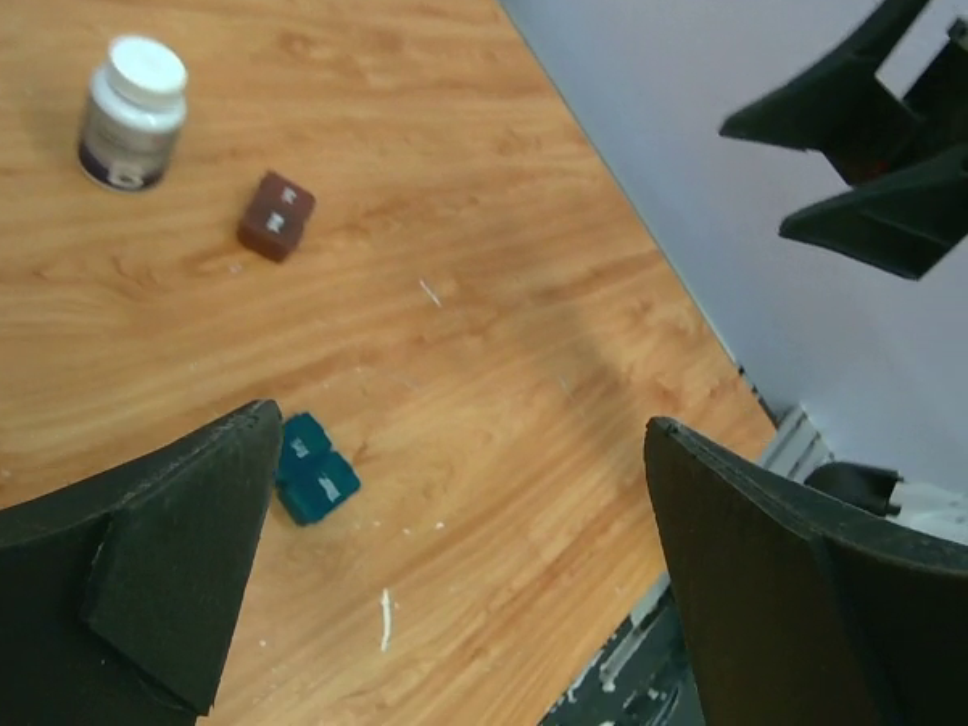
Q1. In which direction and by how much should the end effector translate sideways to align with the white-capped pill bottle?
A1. 185 millimeters to the left, roughly.

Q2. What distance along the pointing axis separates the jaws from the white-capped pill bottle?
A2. About 234 millimeters along the axis.

